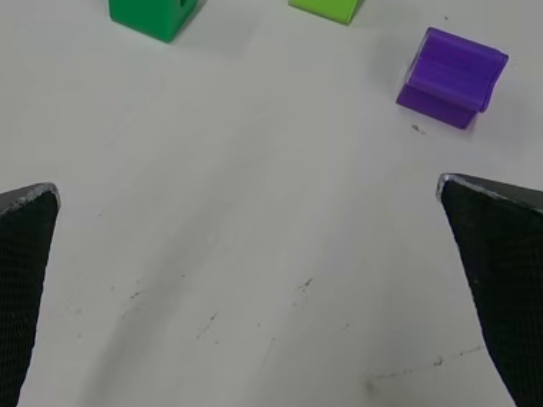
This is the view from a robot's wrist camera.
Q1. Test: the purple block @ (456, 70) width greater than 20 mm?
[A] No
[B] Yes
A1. [B]

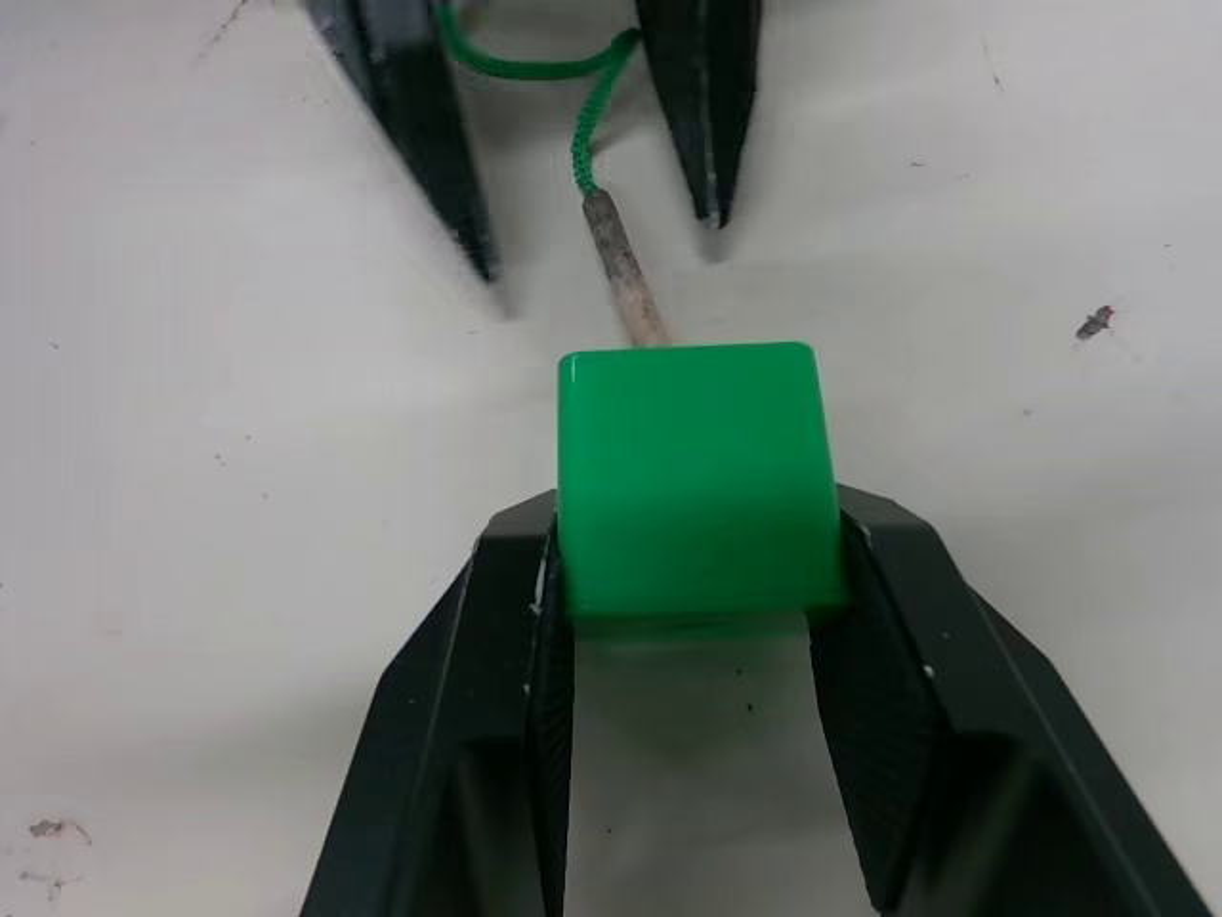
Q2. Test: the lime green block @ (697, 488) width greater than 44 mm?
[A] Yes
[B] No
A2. [B]

